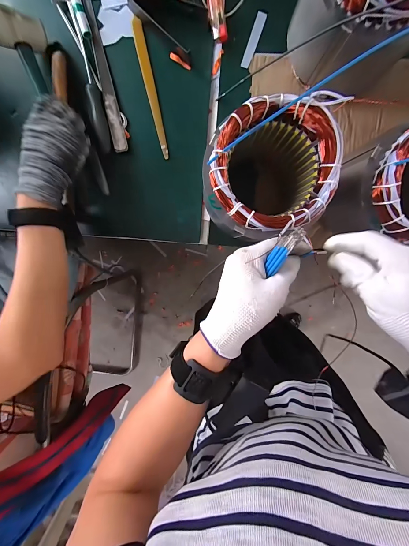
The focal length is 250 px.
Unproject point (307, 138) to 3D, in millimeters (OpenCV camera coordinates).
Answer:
(118, -154, 289)

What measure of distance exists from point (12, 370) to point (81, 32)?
51.7 centimetres

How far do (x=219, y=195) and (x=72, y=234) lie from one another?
10.09 inches

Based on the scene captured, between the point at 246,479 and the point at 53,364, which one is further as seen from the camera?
the point at 53,364

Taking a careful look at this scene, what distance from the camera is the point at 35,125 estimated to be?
0.349 meters

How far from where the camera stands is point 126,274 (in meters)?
1.234

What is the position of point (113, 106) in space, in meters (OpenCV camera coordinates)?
(-0.151, -0.275, 0.418)

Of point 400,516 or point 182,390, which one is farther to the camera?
point 182,390

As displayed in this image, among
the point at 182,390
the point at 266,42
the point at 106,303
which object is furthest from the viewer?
the point at 106,303

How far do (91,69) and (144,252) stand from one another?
828 millimetres

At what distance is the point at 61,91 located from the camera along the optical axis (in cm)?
40.3

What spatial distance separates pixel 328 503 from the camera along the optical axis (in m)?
0.166

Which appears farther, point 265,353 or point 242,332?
point 265,353

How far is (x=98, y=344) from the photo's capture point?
1282mm

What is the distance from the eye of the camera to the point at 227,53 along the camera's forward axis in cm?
40.1

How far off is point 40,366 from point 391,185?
0.470 meters

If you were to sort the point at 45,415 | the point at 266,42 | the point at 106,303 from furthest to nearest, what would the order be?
the point at 106,303 → the point at 45,415 → the point at 266,42

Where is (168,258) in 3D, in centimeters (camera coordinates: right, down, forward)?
(-17.5, -7.1, 121.3)

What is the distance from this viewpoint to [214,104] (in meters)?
0.414

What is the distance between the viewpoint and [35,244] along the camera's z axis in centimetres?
32.7

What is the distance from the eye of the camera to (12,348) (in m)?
0.307

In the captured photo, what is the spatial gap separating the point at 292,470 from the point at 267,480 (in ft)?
0.068

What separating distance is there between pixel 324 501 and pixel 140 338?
46.36 inches
